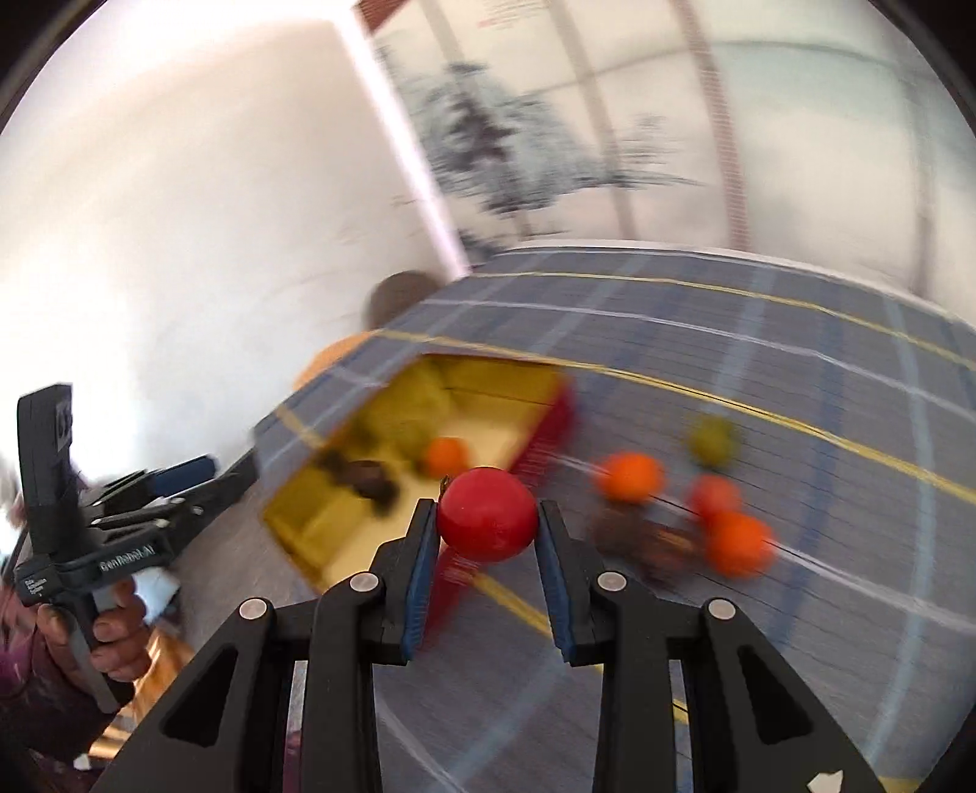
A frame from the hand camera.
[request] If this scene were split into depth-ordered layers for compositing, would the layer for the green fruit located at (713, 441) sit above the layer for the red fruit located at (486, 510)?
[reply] no
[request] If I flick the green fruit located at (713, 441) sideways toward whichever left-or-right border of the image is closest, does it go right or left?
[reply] right
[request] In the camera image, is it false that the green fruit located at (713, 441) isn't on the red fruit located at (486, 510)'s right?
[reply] yes
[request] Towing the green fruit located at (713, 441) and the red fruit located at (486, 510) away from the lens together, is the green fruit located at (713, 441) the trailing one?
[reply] no
